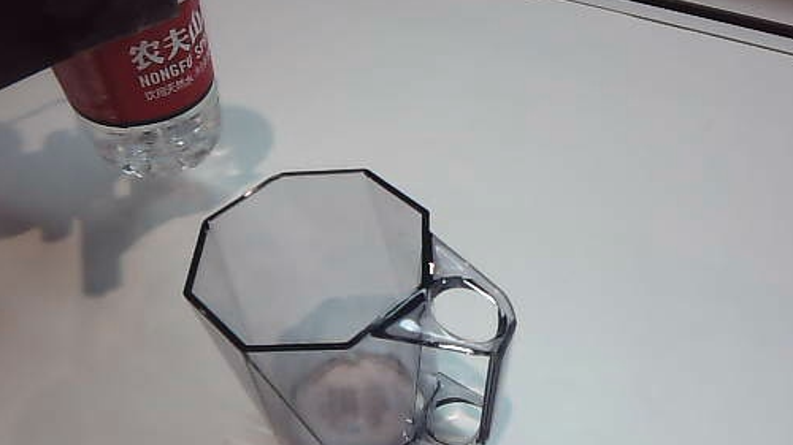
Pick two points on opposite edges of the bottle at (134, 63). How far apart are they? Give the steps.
Real size ≈ 6.5 cm
Opposite edges: (57, 79), (208, 48)
Size in pixels = √((208 − 57)² + (79 − 48)²) = 154 px
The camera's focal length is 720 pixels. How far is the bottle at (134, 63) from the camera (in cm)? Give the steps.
Distance = focal length × real size / size in pixels = 720 × 6.5 / 154 = 30.4 cm
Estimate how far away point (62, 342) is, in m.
0.343
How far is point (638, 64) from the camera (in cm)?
44.0
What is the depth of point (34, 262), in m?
0.377
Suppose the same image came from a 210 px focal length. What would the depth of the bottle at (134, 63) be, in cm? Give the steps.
Distance = focal length × real size / size in pixels = 210 × 6.5 / 154 = 8.9 cm
